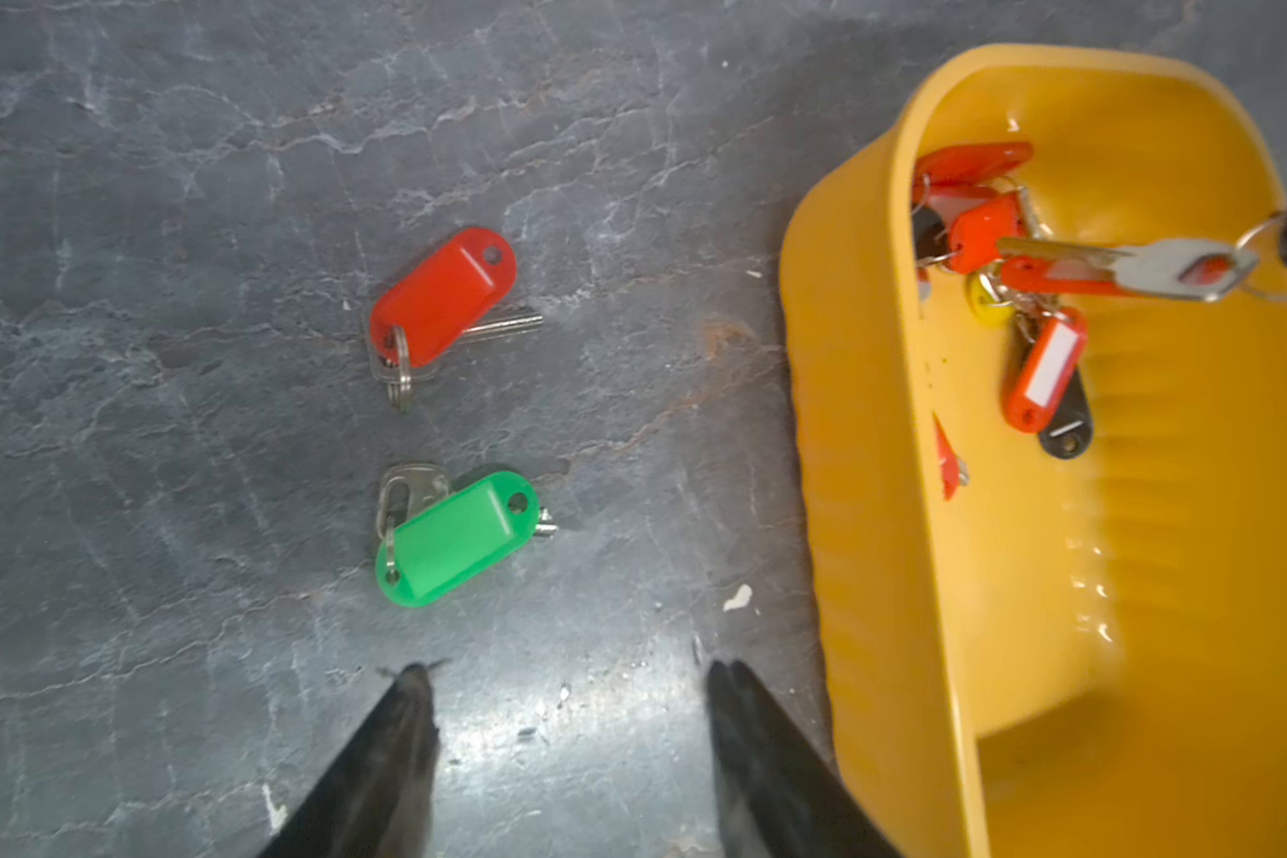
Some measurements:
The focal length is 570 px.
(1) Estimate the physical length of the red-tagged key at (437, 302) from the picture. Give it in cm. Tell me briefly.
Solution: It's about 4.9 centimetres long.
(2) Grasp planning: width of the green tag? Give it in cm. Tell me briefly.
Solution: Around 2.3 centimetres, I'd say.
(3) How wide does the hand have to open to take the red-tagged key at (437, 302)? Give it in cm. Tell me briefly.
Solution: The red-tagged key at (437, 302): about 2.2 centimetres.
